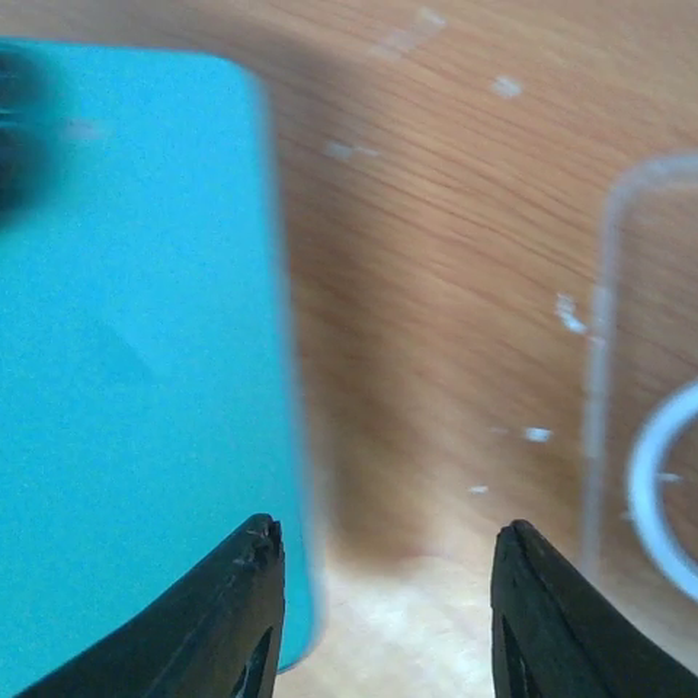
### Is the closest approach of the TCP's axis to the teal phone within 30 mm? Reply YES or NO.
NO

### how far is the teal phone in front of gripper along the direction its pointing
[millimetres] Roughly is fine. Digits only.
30

